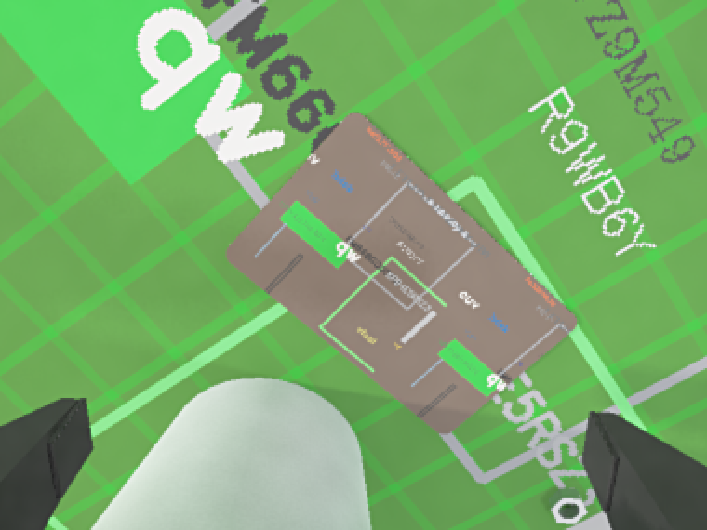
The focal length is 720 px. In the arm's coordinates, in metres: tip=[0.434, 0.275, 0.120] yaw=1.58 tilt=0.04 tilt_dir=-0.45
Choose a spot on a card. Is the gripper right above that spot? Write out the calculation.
Card: at (399, 278)
Where the gripper would land: (353, 298)
Offset right in the picture ≈ 0.012 m
Offset up in the picture ≈ 0.007 m
Picture right, in the arm's axes = (cos(yaw), sin(yaw)) = (cos(1.58), sin(1.58)) = (-0.009, 1.000)
Picture up, in the arm's axes = (-sin(yaw), cos(yaw)) = (-1.000, -0.009)
Move = offset right × picture right + offset up × picture up = 0.012 × (-0.009, 1.000) + 0.007 × (-1.000, -0.009) = (-0.007, 0.012) m
Target = tip + move = (0.434, 0.275) + (-0.007, 0.012) = (0.427, 0.287) m
Length of the move = √((-0.007)² + 0.012²) = 0.014 m
Lined up (within 0.02 m)? 0.014 < 0.02, so yes
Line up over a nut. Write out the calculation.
Nut: at (568, 512)
Where the gripper would land: (353, 298)
Offset right in the picture ≈ 0.068 m
Offset up in the picture ≈ -0.072 m
Picture right, in the arm's axes = (cos(yaw), sin(yaw)) = (cos(1.58), sin(1.58)) = (-0.009, 1.000)
Picture up, in the arm's axes = (-sin(yaw), cos(yaw)) = (-1.000, -0.009)
Move = offset right × picture right + offset up × picture up = 0.068 × (-0.009, 1.000) + (-0.072) × (-1.000, -0.009) = (0.071, 0.069) m
Target = tip + move = (0.434, 0.275) + (0.071, 0.069) = (0.505, 0.344) m
Length of the move = √(0.071² + 0.069²) = 0.099 m
Lined up before the move (within 0.02 m)? 0.099 ≥ 0.02, so no
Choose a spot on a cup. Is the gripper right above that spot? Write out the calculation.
Cup: at (244, 484)
Where the gripper would land: (353, 298)
Offset right in the picture ≈ -0.021 m
Offset up in the picture ≈ -0.021 m
Picture right, in the arm's axes = (cos(yaw), sin(yaw)) = (cos(1.58), sin(1.58)) = (-0.009, 1.000)
Picture up, in the arm's axes = (-sin(yaw), cos(yaw)) = (-1.000, -0.009)
Move = offset right × picture right + offset up × picture up = -0.021 × (-0.009, 1.000) + (-0.021) × (-1.000, -0.009) = (0.021, -0.021) m
Target = tip + move = (0.434, 0.275) + (0.021, -0.021) = (0.455, 0.254) m
Length of the move = √(0.021² + (-0.021)²) = 0.030 m
Lined up (within 0.02 m)? 0.030 ≥ 0.02, so no
